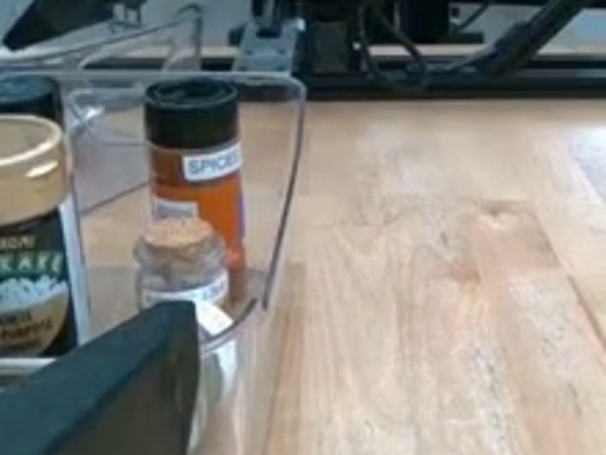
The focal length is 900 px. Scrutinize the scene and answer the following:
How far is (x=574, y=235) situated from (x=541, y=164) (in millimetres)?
112

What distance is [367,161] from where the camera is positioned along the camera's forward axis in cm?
62.7

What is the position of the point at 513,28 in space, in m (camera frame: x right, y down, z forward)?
(0.178, -0.167, 0.733)

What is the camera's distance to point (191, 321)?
0.109m

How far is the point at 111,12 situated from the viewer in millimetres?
589

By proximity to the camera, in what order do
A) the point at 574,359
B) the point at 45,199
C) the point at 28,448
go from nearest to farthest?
the point at 28,448
the point at 45,199
the point at 574,359

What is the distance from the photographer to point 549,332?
0.425 m

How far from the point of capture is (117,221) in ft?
1.809

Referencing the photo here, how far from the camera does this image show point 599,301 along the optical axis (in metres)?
0.449

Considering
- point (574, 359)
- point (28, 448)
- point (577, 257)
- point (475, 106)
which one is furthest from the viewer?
point (475, 106)

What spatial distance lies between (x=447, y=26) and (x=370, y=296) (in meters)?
0.597

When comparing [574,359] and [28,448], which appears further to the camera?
[574,359]

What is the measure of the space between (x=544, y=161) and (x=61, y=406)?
575mm

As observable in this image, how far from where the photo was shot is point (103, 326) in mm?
441

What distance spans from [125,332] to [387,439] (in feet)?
0.925

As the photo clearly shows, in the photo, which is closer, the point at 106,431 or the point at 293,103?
the point at 106,431

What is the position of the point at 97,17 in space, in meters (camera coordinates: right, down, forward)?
(-0.133, -0.137, 0.584)

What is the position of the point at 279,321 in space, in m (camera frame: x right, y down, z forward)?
(-0.011, 0.046, 0.446)

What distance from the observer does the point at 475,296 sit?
0.459 metres

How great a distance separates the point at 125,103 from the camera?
0.557 metres

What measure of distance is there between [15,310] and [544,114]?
0.481m

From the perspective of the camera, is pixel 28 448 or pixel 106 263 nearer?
pixel 28 448

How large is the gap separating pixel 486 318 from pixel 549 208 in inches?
5.39
